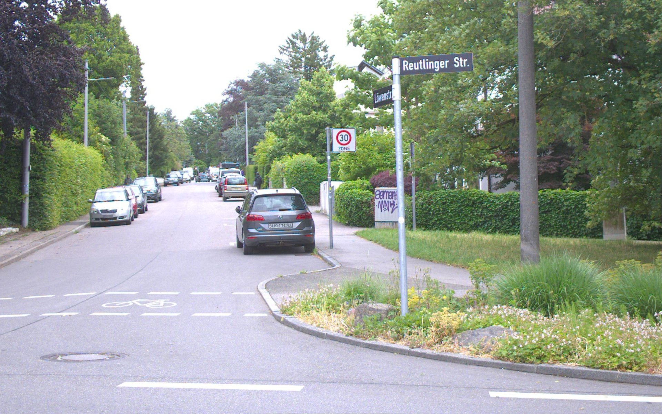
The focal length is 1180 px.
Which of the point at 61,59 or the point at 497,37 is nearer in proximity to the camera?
the point at 497,37

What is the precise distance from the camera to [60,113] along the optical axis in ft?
134

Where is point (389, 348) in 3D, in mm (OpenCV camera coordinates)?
(626, 1487, 12146)

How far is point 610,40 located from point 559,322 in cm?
1245

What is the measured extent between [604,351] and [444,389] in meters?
1.67

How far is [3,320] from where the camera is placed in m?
16.0

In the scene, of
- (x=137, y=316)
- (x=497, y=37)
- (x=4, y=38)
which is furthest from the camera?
(x=4, y=38)

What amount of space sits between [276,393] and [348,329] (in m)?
4.16

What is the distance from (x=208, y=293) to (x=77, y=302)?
2251mm

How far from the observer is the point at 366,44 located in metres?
50.1

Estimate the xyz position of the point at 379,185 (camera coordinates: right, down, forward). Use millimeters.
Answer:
(1865, -647, 43405)

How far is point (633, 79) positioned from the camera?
2278 centimetres

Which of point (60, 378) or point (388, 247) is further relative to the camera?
point (388, 247)

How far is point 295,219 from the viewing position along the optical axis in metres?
28.2

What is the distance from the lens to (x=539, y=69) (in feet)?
73.2

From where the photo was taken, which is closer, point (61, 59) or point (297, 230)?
point (297, 230)

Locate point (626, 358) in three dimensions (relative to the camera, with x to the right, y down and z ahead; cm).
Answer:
(260, 136, 1033)

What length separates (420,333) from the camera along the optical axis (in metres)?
12.3

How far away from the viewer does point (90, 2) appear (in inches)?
1534

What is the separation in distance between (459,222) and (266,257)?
37.8 feet

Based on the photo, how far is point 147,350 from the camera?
12.5 metres

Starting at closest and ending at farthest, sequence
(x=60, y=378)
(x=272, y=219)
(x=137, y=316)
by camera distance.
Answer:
(x=60, y=378)
(x=137, y=316)
(x=272, y=219)

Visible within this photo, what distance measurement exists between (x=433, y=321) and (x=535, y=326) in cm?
124
